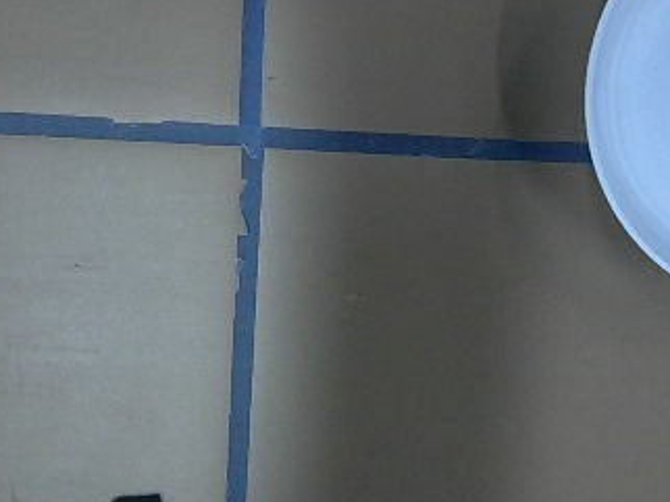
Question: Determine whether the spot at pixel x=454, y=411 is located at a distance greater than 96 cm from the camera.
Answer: no

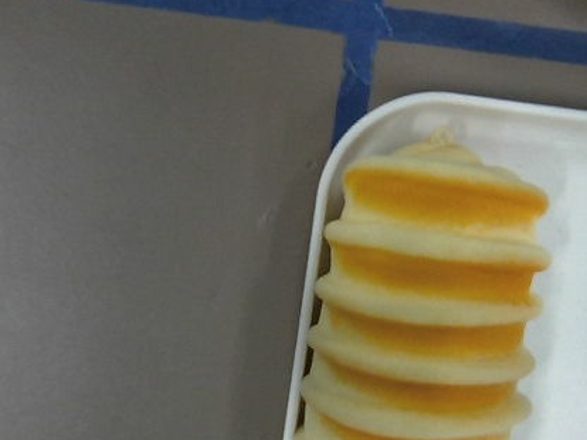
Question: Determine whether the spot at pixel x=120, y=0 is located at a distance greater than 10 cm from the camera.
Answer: yes

